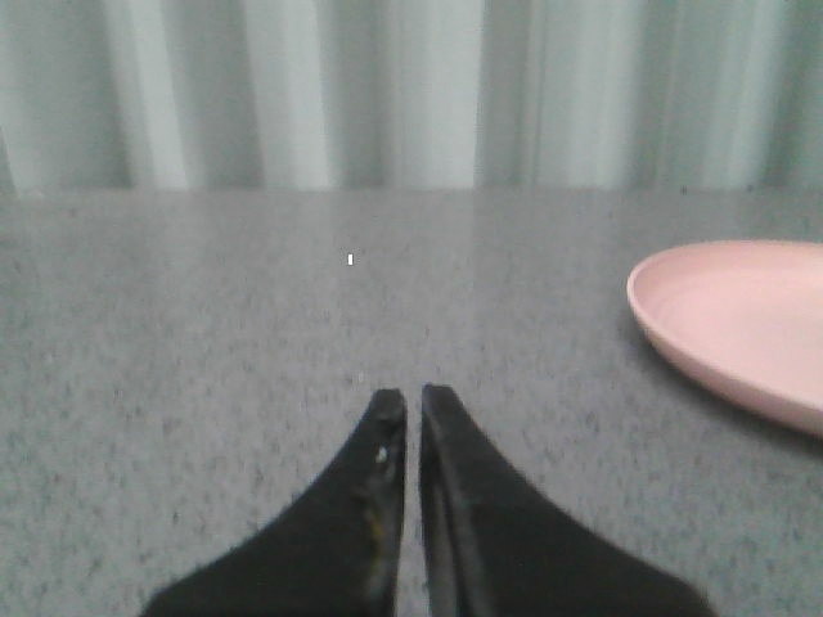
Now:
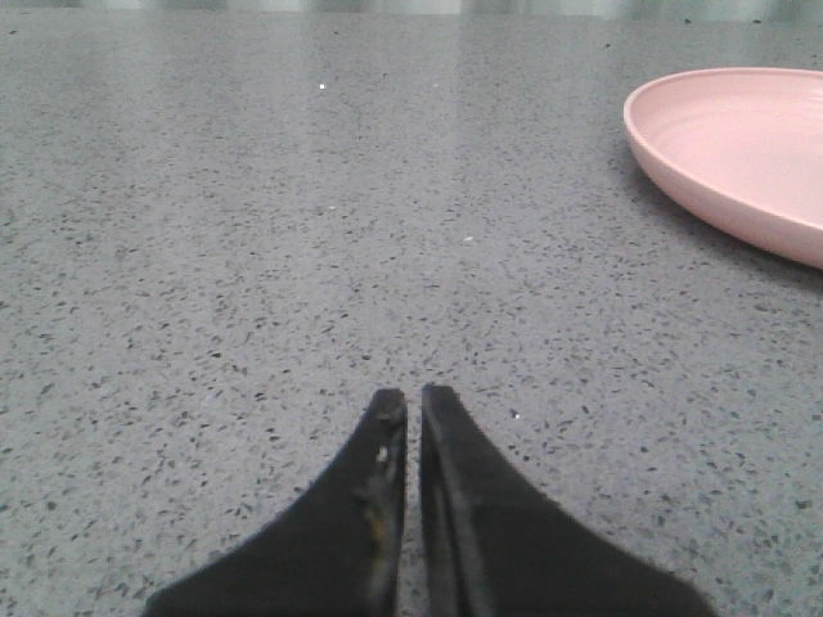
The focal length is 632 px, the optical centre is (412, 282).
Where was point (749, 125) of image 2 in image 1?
[747, 293]
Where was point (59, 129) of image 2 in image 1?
[111, 304]
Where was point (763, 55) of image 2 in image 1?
[756, 223]
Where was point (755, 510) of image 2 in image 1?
out of view
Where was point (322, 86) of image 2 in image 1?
[349, 258]
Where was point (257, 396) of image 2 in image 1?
hidden
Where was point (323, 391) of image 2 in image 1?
hidden
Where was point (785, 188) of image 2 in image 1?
[787, 356]
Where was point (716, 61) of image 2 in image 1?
[713, 228]
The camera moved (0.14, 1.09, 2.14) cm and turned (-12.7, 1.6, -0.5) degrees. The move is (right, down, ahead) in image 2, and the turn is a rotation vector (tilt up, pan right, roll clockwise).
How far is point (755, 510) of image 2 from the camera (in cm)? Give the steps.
In image 1: out of view, so can't triangulate
Depth ≈ 15.3 cm
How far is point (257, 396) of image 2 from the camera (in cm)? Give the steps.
In image 1: hidden, so can't triangulate
Depth ≈ 18.1 cm
